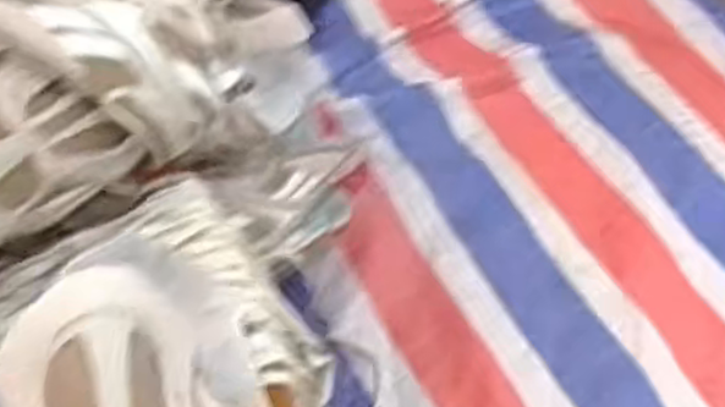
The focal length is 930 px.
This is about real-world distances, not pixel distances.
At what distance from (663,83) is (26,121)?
782 millimetres

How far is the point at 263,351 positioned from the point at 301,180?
32.7 cm

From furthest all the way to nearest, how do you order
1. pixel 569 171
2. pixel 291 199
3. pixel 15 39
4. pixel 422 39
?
pixel 422 39 → pixel 569 171 → pixel 291 199 → pixel 15 39

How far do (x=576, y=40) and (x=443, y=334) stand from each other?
17.26 inches

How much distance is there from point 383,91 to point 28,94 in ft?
1.943

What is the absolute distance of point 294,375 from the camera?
0.593m

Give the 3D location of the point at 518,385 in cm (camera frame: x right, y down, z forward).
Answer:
(15.2, 17.4, 88.6)

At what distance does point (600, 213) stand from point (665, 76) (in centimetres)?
22.3

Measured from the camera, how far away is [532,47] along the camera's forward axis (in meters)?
1.143

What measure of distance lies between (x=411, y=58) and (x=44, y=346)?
2.552ft

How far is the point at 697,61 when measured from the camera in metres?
1.104

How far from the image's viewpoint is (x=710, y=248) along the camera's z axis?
96.8 centimetres

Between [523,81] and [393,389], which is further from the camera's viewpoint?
[523,81]

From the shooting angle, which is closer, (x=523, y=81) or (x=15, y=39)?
(x=15, y=39)

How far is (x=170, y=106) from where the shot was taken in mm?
609

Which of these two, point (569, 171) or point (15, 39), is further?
point (569, 171)

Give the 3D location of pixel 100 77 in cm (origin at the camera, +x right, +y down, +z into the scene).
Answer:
(-15.8, -7.8, 58.9)

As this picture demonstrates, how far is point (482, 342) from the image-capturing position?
916 millimetres

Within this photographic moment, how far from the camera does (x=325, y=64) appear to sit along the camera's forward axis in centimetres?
116.8

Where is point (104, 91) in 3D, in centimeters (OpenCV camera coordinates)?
(-15.6, -7.0, 59.0)

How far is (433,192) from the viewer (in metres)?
1.023

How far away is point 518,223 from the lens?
0.998 meters

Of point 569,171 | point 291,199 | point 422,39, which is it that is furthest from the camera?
point 422,39
